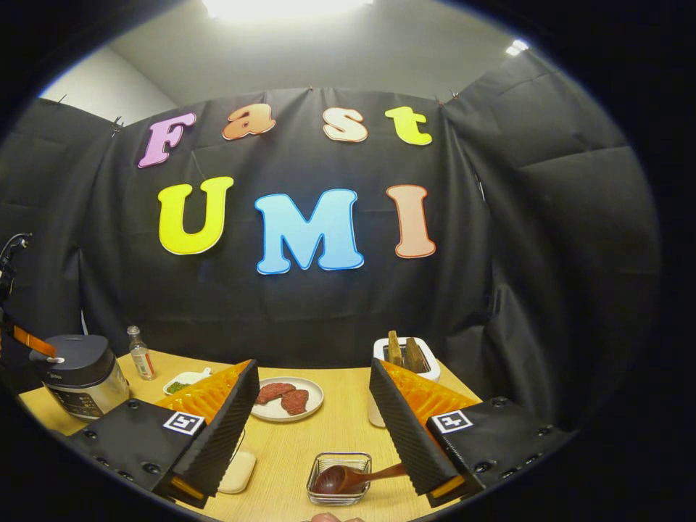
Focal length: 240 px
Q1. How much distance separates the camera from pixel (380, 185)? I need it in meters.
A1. It's roughly 0.802 m from the lens.

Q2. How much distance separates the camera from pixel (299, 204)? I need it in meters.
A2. It's roughly 0.746 m from the lens.

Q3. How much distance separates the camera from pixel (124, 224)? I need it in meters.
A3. It's roughly 0.604 m from the lens.

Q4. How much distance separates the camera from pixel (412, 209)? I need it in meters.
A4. It's roughly 0.809 m from the lens.

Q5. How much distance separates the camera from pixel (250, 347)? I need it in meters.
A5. It's roughly 0.696 m from the lens.

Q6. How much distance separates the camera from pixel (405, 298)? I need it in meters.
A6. It's roughly 0.788 m from the lens.

